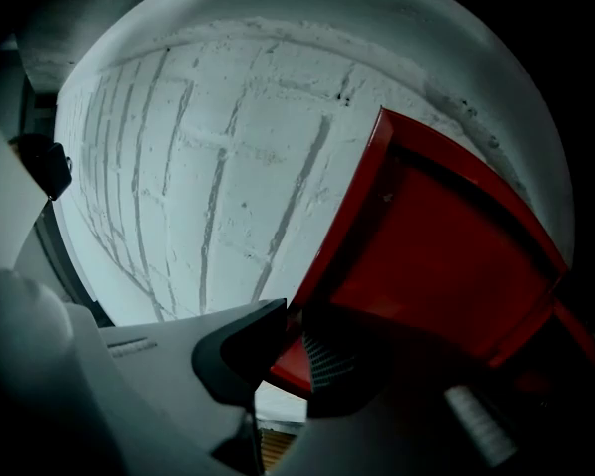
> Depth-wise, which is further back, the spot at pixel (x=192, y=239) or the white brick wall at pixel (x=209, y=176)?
The spot at pixel (x=192, y=239)
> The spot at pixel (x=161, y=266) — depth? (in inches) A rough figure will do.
7 in
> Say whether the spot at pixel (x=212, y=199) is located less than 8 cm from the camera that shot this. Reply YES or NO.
NO
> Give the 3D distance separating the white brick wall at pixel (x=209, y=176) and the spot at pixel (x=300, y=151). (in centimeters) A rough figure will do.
7 cm
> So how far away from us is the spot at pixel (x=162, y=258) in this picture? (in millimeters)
160 mm
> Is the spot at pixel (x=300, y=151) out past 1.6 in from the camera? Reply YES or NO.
YES
